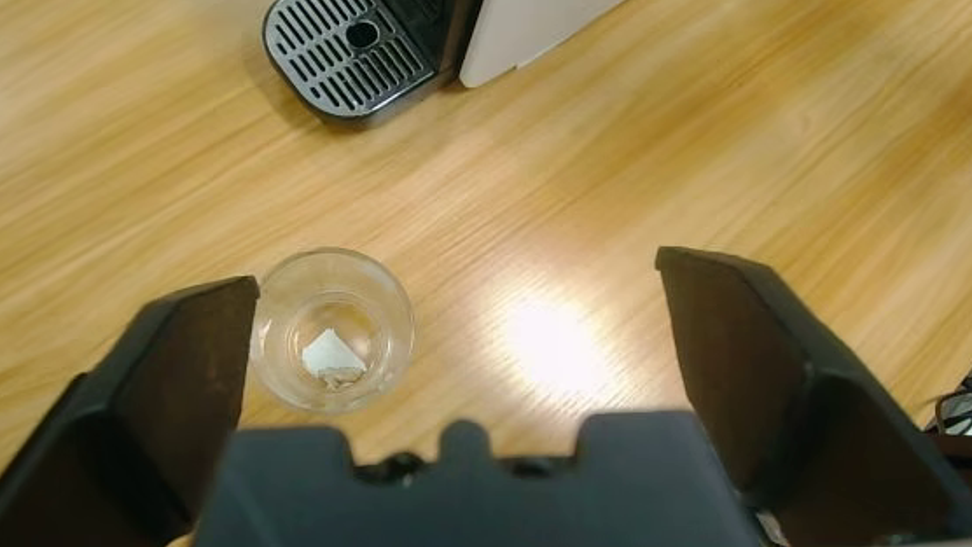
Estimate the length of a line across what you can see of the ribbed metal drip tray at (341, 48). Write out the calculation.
Physical span: about 7.3 cm
Edges: (293, 85), (389, 12)
Span in the image = sqrt((389 - 293)^2 + (85 - 12)^2) = 121 px
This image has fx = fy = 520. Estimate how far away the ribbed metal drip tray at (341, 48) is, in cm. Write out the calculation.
Distance = focal length * physical span / span in the image = 520 * 7.3 / 121 = 31.4 cm
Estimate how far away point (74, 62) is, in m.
0.290
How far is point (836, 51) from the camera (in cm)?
40.1
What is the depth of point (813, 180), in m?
0.379
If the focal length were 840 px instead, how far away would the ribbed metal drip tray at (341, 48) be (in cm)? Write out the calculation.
Distance = focal length * physical span / span in the image = 840 * 7.3 / 121 = 50.7 cm
